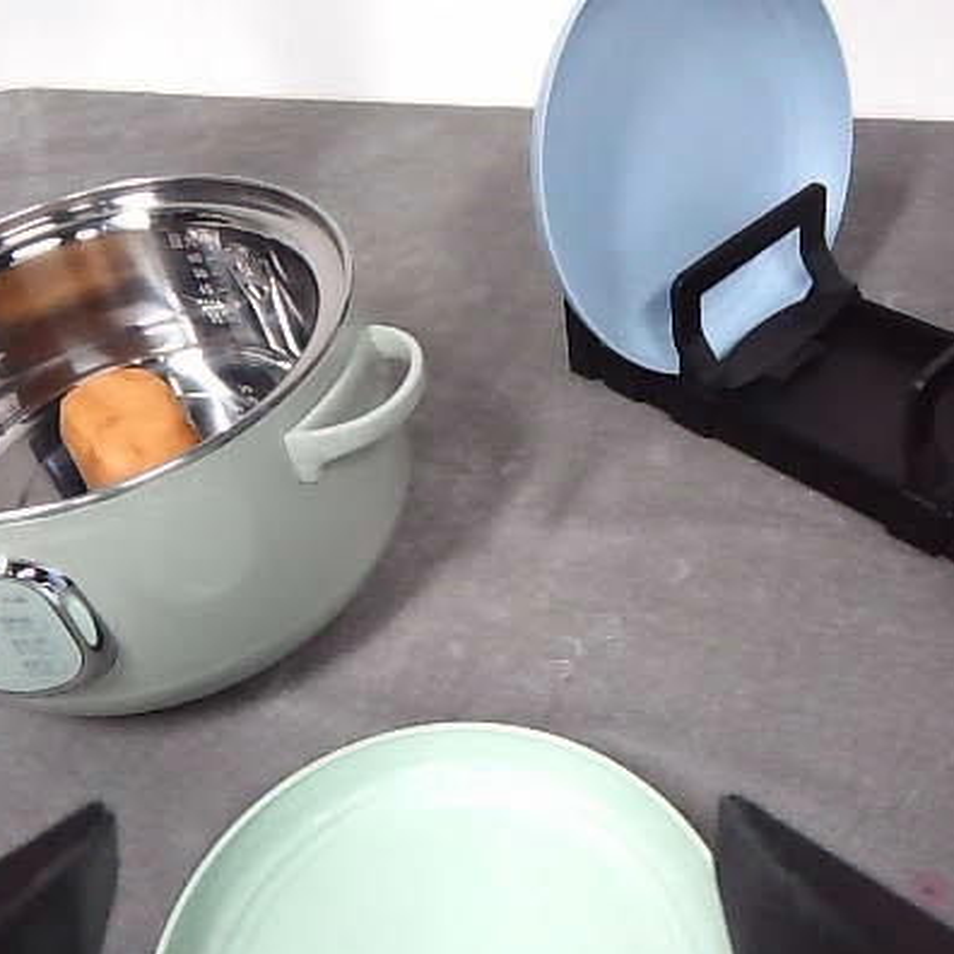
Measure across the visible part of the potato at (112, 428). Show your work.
Real span ≈ 5.2 cm
Opposite edges: (69, 450), (177, 396)
Span in pixels = sqrt((177 - 69)^2 + (450 - 396)^2) = 121 px
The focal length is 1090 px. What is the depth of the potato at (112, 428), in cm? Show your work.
Depth = focal length * real span / span in pixels = 1090 * 5.2 / 121 = 46.8 cm
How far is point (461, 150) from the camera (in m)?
0.792
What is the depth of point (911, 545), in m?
0.469
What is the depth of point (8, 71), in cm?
103.0
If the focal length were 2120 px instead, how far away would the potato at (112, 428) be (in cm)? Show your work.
Depth = focal length * real span / span in pixels = 2120 * 5.2 / 121 = 91.1 cm
